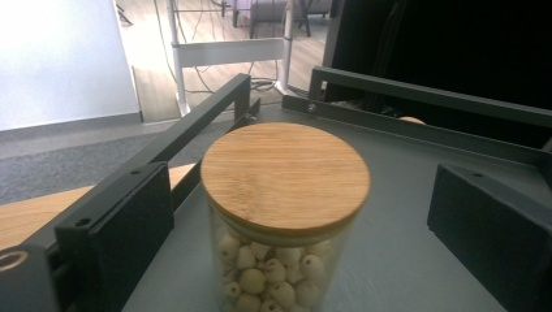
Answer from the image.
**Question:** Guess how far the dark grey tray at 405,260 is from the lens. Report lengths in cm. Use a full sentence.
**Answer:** The camera is separated from the dark grey tray at 405,260 by 16.5 centimetres.

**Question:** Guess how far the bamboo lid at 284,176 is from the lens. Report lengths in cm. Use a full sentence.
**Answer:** The camera is separated from the bamboo lid at 284,176 by 9.7 centimetres.

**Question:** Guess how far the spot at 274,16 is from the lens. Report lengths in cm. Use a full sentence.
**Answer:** The camera is separated from the spot at 274,16 by 299.3 centimetres.

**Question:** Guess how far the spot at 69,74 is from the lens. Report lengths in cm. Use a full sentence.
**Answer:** The camera is separated from the spot at 69,74 by 147.9 centimetres.

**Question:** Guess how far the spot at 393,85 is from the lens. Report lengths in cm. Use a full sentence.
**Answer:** The camera is separated from the spot at 393,85 by 25.6 centimetres.

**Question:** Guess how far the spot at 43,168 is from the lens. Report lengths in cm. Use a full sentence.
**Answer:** The camera is separated from the spot at 43,168 by 133.6 centimetres.

